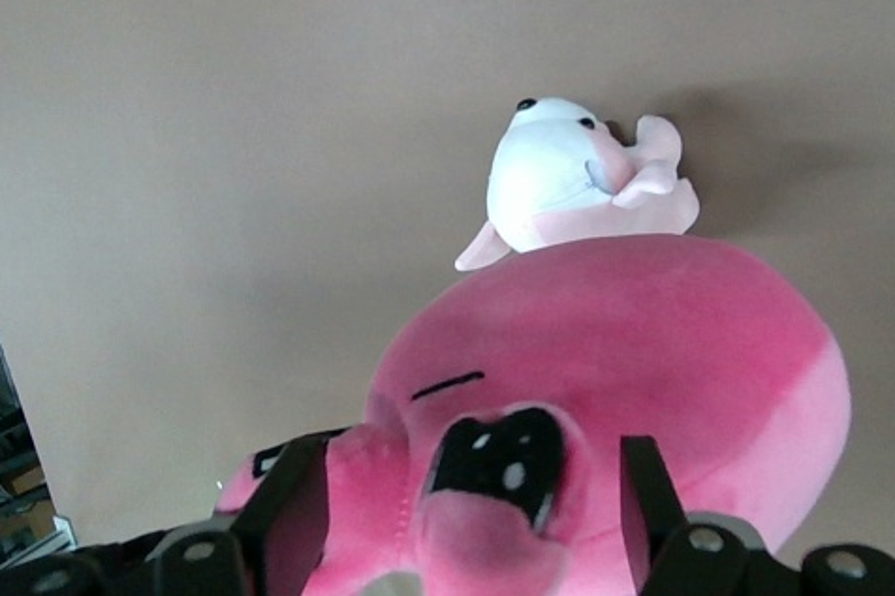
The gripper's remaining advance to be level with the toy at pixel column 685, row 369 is 10 mm.
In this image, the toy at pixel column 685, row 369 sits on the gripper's right.
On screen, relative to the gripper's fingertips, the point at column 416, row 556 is lower.
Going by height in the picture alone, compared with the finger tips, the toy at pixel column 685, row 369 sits higher.
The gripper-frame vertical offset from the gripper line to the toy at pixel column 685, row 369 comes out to 19 mm up.
